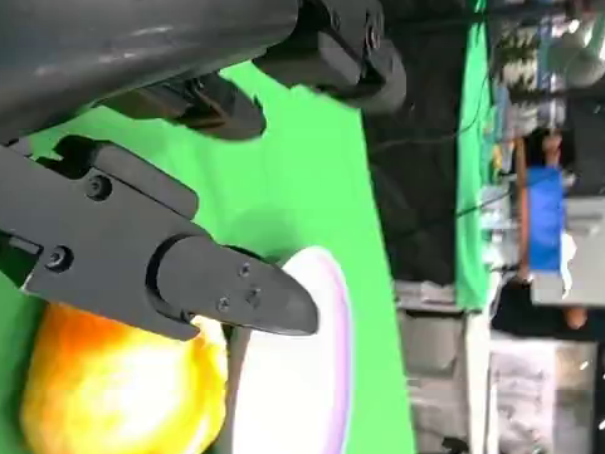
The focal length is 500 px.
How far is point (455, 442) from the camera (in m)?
3.905
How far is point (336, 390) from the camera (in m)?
0.416
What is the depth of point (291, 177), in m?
0.389
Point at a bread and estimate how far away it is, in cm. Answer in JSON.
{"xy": [118, 396], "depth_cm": 16.0}
